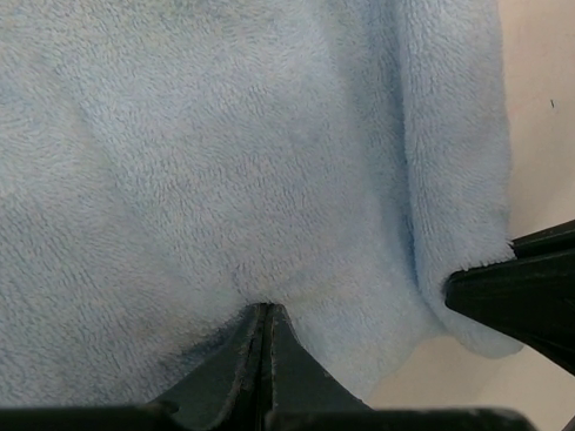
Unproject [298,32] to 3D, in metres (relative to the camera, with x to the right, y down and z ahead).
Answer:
(0.004, -0.059, 0.151)

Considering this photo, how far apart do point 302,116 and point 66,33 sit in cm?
7.0

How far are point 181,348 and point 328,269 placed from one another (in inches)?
2.15

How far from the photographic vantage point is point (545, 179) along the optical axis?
0.226 m

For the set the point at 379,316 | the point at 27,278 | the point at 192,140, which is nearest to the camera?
the point at 27,278

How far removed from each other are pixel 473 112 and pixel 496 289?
0.057 m

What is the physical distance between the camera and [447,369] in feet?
0.636

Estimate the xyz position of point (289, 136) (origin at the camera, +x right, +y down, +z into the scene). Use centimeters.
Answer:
(0.1, -2.5, 14.7)

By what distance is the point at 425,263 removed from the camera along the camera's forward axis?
160 millimetres

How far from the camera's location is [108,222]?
119 mm

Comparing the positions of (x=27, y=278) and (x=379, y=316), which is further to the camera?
(x=379, y=316)

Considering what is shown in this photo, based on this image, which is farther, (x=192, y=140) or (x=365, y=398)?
(x=365, y=398)

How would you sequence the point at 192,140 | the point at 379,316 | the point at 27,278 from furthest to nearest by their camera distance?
the point at 379,316
the point at 192,140
the point at 27,278

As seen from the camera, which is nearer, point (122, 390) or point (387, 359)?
point (122, 390)

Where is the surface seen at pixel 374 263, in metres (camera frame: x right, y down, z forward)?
(0.031, 0.018, 0.165)

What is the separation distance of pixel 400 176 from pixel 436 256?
0.110ft

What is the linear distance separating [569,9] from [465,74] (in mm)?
138

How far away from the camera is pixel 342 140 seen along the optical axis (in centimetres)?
15.8

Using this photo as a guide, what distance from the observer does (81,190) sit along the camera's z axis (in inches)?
4.56

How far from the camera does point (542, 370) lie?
227 mm

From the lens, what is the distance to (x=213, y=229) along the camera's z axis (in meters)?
0.135

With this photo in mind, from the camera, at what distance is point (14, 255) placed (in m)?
0.109
